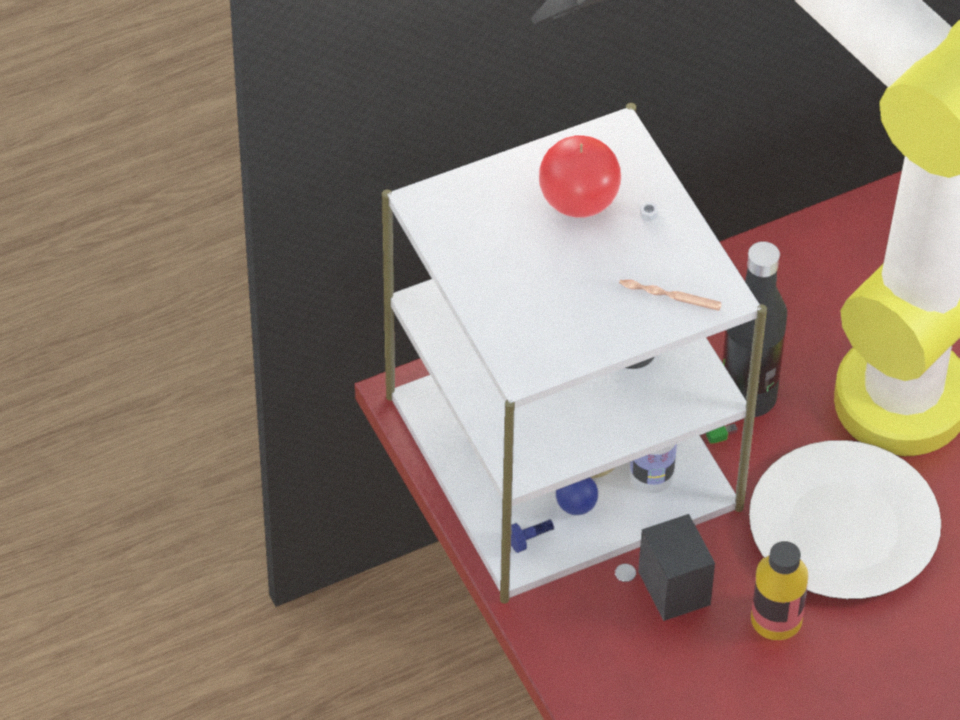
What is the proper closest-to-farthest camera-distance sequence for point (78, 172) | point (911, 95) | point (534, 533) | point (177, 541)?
point (911, 95)
point (534, 533)
point (177, 541)
point (78, 172)

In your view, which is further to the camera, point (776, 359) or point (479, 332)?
point (776, 359)

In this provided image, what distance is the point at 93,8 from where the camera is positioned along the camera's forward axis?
513.3cm

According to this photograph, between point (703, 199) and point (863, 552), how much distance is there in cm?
72.6

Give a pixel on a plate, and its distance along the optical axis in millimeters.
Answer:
(848, 517), 3730 millimeters

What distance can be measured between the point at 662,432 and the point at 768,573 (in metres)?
0.169

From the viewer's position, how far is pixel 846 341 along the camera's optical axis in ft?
12.687

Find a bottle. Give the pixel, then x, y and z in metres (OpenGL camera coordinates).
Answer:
(774, 330), at (0.292, 0.029, -3.698)

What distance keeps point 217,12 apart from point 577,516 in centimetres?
161.4

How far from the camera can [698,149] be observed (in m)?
4.233

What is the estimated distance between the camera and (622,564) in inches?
145.52

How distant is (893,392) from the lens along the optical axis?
12.282 feet

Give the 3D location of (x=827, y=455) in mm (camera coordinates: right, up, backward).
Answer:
(350, -96, -3763)

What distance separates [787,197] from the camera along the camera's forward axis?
439.2 cm

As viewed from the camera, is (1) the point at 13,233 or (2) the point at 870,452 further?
(1) the point at 13,233

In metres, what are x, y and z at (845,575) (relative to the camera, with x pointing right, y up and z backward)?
(0.361, -0.213, -3.685)

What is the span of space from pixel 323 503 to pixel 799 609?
95.0 cm

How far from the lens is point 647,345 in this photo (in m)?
3.451

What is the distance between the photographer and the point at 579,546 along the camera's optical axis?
12.127 ft
